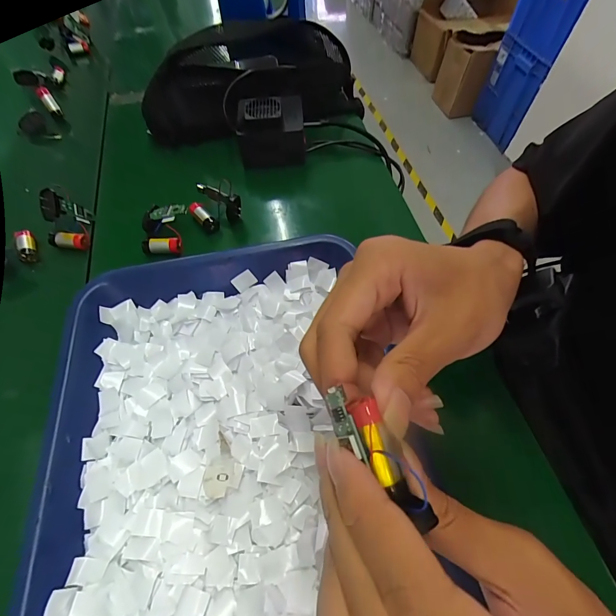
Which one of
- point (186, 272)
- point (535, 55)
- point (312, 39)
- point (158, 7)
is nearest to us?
point (186, 272)

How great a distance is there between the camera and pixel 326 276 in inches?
12.08

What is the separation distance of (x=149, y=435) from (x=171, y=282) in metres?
0.130

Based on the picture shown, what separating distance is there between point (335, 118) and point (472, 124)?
1.719 metres

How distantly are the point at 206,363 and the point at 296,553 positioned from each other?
0.477 ft

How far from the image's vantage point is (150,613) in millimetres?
193

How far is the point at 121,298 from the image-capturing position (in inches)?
11.83

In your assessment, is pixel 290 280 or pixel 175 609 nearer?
pixel 175 609

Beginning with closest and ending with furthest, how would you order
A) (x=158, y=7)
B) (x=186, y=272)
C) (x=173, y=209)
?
(x=186, y=272) → (x=173, y=209) → (x=158, y=7)

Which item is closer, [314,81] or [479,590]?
[479,590]

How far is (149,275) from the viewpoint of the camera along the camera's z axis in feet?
0.980

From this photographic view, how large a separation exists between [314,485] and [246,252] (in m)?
0.196

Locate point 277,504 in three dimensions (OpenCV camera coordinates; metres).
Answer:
(-0.020, 0.129, 0.221)

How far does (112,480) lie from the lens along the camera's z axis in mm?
233

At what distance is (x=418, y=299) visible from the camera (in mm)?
154

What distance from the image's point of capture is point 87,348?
0.887 feet

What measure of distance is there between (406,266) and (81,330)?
260mm

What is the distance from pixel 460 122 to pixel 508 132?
0.990ft

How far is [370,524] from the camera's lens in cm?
9.7

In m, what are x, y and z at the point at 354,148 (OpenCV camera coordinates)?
(0.059, -0.199, 0.421)

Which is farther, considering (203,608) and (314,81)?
(314,81)

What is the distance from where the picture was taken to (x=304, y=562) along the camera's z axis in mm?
200

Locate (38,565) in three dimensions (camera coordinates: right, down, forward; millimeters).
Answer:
(-154, 147, 193)
